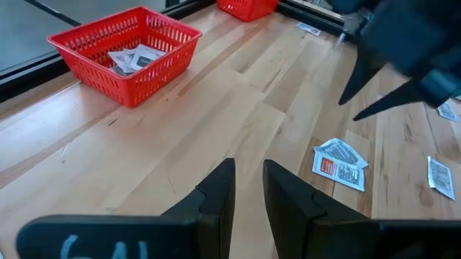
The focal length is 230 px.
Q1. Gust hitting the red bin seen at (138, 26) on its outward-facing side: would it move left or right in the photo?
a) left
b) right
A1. b

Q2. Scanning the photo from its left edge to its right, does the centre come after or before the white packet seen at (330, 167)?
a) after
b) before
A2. b

